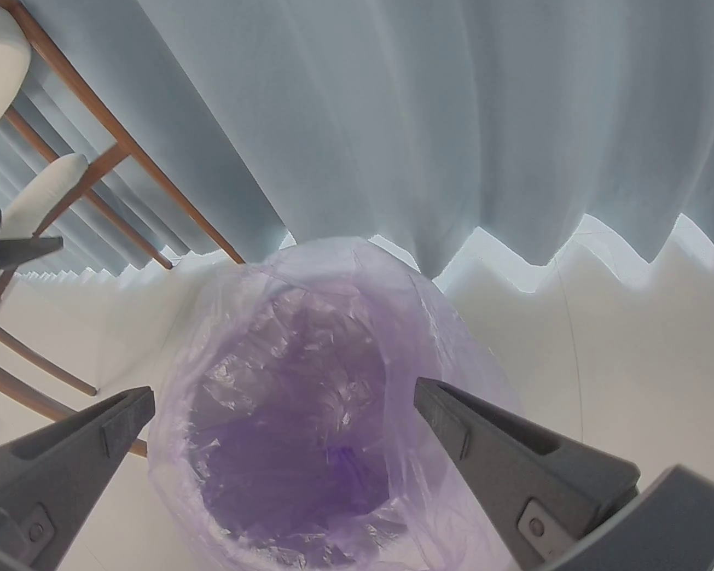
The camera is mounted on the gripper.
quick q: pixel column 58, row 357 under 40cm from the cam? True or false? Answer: false
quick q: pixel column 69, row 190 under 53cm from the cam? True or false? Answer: true
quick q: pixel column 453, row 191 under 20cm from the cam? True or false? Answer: false
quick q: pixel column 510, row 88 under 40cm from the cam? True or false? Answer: true
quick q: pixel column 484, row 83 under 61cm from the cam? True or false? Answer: true
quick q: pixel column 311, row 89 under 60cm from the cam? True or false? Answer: true
